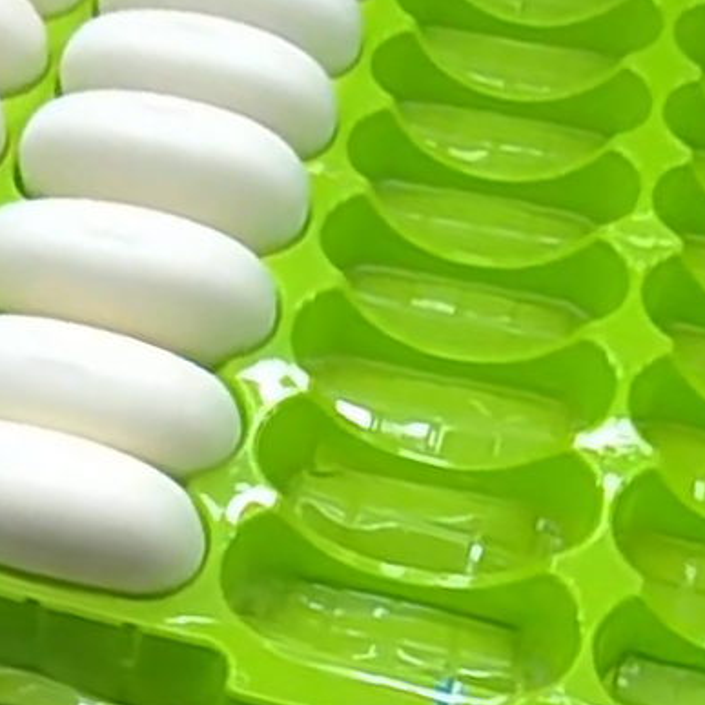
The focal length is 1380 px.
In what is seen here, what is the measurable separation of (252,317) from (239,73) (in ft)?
0.24

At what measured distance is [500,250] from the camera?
369 mm

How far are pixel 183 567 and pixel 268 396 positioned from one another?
1.87 inches

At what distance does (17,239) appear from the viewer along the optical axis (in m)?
0.30

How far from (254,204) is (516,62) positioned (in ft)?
0.38

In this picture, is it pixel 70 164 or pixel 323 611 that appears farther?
pixel 70 164

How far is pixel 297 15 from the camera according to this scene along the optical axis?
36.8cm

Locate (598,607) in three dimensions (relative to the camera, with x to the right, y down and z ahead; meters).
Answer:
(0.049, 0.051, 0.278)

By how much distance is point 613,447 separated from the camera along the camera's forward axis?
298mm

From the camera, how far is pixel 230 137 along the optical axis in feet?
1.07

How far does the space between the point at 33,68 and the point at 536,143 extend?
5.35 inches

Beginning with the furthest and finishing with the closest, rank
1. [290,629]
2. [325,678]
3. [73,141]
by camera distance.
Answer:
[73,141]
[290,629]
[325,678]

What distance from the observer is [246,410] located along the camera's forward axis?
0.30 m

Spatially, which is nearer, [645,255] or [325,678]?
[325,678]

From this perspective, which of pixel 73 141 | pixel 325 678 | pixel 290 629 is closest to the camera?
pixel 325 678

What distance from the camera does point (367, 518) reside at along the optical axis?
30.7 centimetres

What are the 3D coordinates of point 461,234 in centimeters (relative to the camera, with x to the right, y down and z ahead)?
(2.8, -3.0, 37.0)

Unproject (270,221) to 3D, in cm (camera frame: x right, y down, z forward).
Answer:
(-1.9, -3.0, 32.9)

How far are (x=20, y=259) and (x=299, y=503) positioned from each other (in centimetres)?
8.1

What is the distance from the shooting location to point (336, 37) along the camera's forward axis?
1.214ft

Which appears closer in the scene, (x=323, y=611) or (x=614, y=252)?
(x=323, y=611)

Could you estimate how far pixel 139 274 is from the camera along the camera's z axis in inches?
11.62
